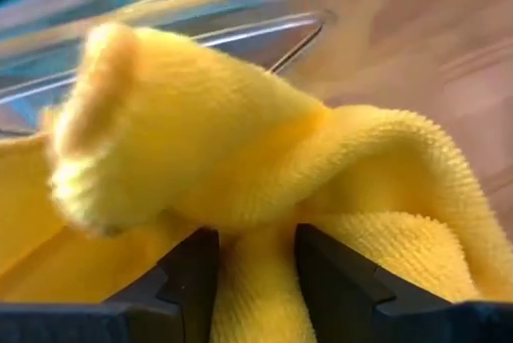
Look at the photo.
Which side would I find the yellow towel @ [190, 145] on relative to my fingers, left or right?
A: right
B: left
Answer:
B
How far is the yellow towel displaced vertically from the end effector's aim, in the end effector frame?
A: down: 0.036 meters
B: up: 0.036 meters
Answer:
B
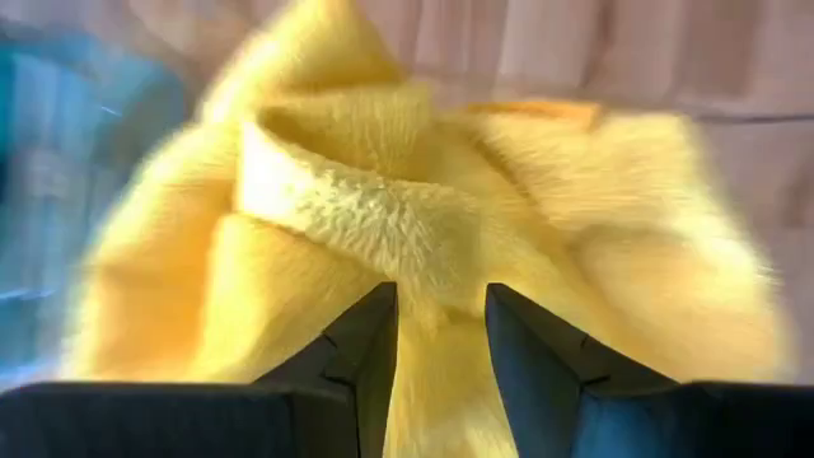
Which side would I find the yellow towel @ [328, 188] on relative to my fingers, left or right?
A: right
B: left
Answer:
B
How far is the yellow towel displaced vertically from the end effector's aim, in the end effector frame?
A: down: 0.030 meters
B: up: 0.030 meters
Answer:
B
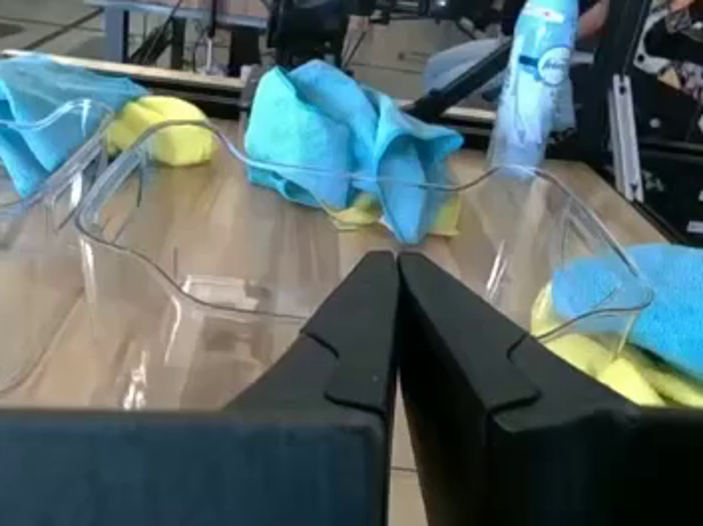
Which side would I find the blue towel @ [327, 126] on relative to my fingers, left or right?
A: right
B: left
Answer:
B
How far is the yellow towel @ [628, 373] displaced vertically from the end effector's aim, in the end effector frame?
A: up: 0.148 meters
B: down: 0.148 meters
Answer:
B
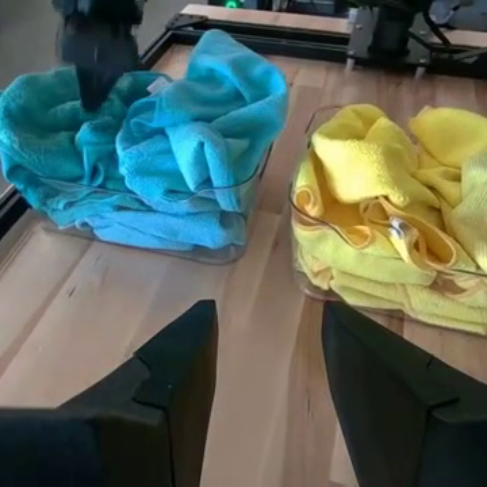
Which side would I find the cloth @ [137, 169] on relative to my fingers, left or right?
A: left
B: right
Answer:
A
